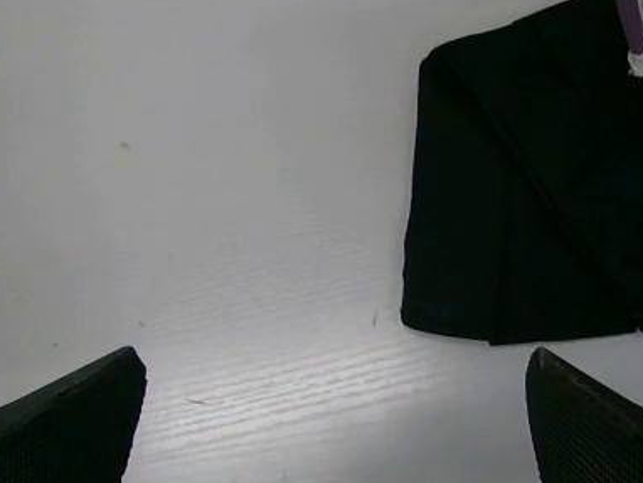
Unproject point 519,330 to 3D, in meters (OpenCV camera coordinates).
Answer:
(0.112, 0.051, 0.367)

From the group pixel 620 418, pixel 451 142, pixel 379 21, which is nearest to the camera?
pixel 620 418

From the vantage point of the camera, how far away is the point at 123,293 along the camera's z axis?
40.9 centimetres

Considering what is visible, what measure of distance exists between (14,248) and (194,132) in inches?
5.30

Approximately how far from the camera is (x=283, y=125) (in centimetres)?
42.3

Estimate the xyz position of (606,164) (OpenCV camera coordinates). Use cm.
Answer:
(16.6, -4.5, 37.8)

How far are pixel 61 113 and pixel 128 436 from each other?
1.166 feet

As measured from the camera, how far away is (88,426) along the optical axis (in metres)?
0.119

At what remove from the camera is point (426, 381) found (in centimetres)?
37.4

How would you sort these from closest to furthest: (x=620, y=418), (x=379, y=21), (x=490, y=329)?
(x=620, y=418) < (x=490, y=329) < (x=379, y=21)

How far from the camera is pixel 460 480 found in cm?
35.8

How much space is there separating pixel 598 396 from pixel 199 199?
13.34 inches

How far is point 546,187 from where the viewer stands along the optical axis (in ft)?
1.251

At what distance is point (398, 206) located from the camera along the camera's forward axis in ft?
1.318

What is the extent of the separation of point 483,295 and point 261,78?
0.647 ft

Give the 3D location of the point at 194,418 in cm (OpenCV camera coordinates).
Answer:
(-7.4, 10.4, 38.5)

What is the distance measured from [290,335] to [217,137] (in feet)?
0.443

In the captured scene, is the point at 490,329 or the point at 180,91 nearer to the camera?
the point at 490,329

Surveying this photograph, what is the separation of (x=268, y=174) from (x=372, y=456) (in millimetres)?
181

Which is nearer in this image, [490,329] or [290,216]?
[490,329]

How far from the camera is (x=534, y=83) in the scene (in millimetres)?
402

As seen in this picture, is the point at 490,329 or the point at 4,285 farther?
the point at 4,285

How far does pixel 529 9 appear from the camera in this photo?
0.424 meters
